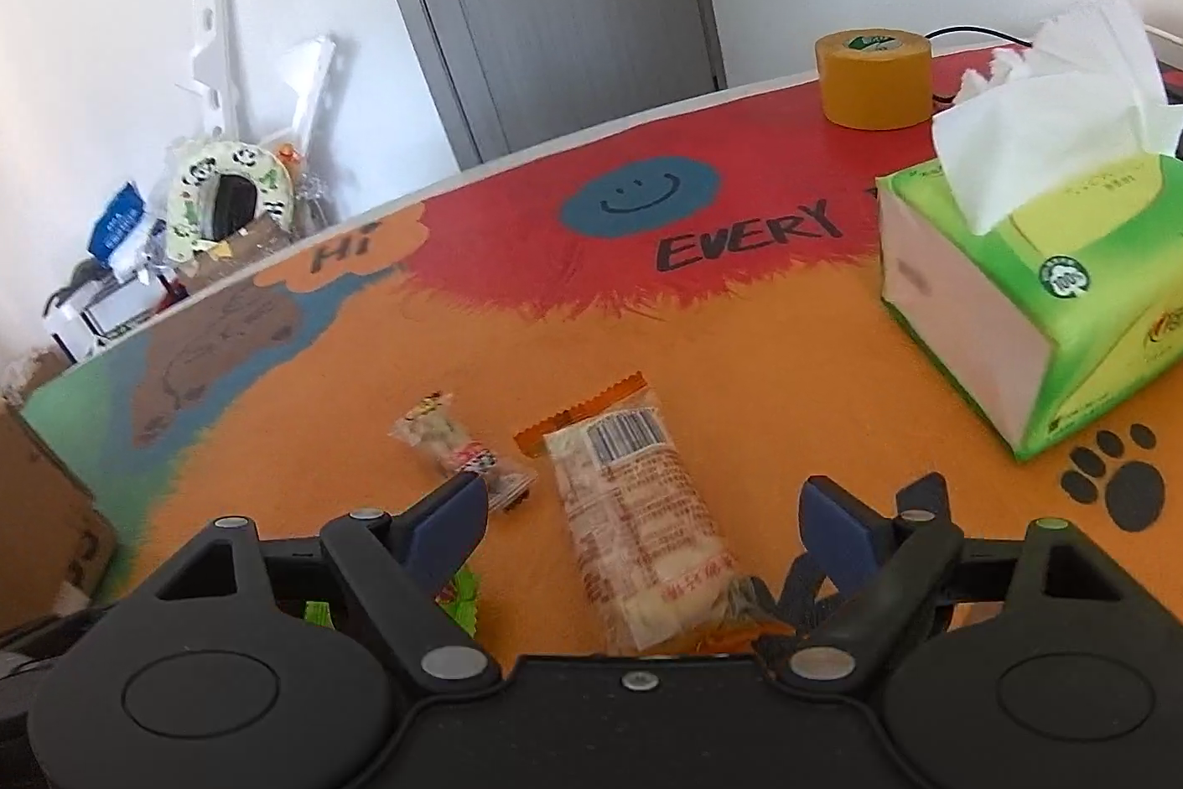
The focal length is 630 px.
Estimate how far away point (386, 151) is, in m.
1.72
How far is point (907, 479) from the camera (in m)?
0.18
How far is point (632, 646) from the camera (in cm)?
14.2
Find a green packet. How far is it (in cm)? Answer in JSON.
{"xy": [1052, 315], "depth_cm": 13.9}
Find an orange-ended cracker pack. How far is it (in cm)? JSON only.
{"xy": [661, 577], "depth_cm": 15.3}
